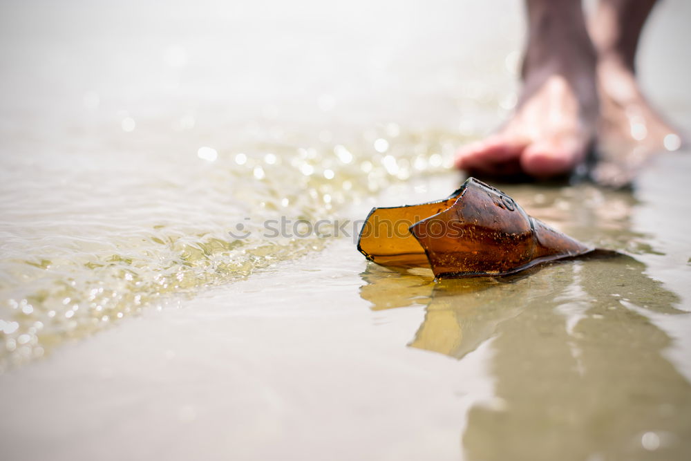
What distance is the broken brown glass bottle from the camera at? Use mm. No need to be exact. The broken brown glass bottle sits about 329 mm away.
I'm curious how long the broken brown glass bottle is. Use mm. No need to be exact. Looks like 110 mm.
